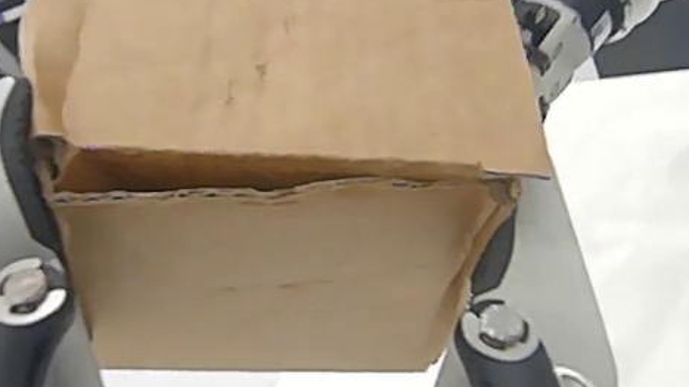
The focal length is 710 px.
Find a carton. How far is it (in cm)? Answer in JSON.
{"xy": [286, 104], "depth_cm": 10.4}
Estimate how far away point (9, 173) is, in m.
0.099
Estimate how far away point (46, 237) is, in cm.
9.8
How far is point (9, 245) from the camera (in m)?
0.094
